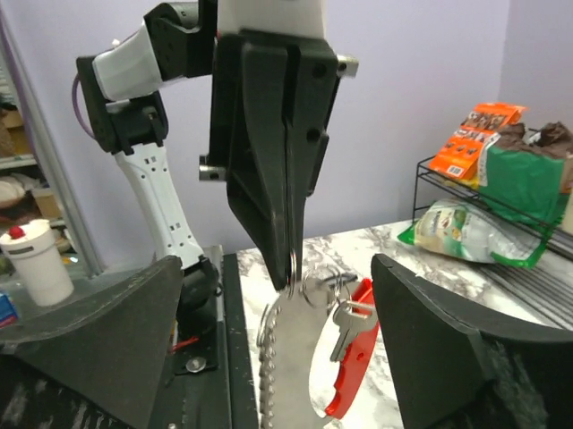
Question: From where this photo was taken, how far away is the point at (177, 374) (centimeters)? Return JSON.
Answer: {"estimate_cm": 54.2}

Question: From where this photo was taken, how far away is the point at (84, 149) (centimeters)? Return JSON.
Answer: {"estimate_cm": 72.7}

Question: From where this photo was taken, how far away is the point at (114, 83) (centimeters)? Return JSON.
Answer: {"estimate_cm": 41.8}

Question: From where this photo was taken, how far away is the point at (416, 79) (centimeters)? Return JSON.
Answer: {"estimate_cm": 80.8}

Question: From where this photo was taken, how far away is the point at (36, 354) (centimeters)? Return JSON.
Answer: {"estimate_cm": 6.3}

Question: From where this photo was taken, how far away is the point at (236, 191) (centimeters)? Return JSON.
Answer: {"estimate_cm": 21.9}

